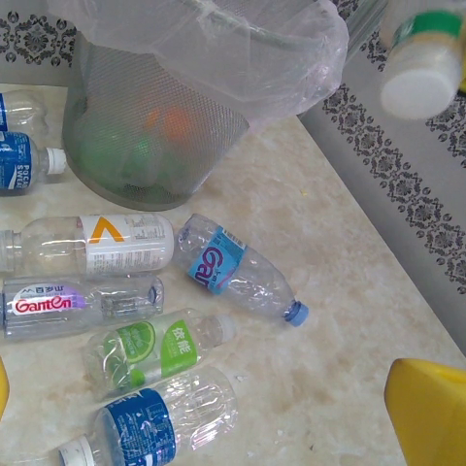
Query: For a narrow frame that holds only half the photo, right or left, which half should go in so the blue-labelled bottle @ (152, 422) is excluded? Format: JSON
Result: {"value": "right"}
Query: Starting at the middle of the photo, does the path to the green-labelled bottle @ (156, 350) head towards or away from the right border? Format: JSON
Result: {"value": "away from"}
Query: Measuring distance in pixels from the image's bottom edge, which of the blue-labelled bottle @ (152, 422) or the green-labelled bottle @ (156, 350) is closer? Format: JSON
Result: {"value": "the blue-labelled bottle"}
